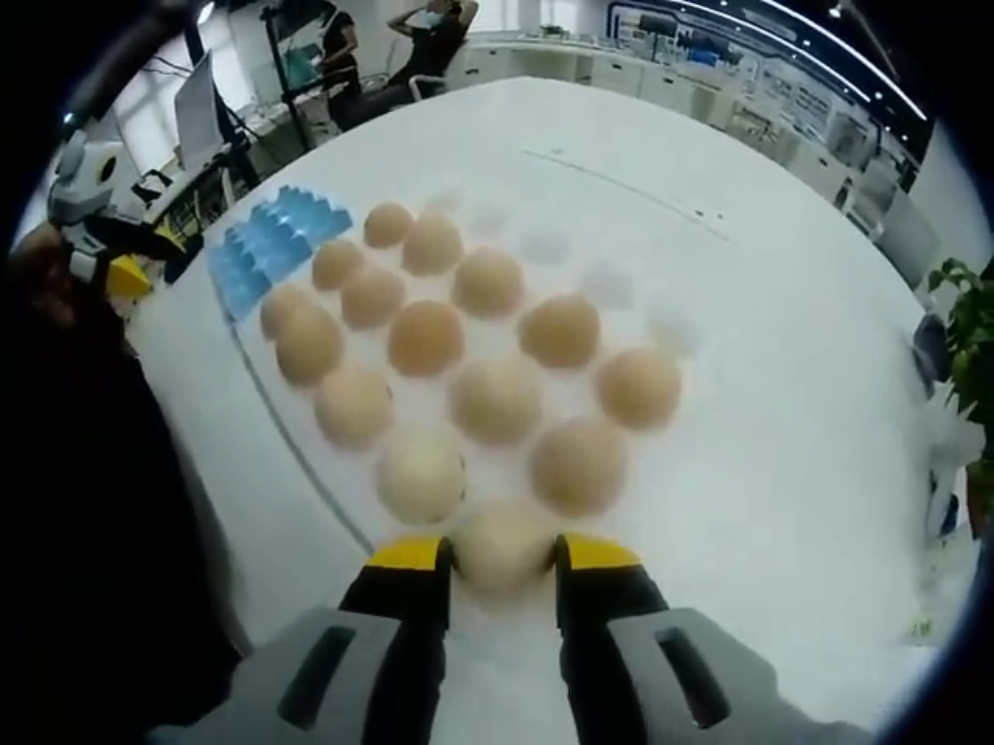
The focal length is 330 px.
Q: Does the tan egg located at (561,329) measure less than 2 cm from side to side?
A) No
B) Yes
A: A)
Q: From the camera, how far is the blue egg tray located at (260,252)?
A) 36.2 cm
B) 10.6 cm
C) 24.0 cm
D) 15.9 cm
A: C)
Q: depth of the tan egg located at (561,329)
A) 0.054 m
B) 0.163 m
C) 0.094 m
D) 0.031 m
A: B)
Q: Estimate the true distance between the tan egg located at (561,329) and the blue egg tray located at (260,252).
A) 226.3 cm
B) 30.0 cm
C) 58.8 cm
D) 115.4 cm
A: B)
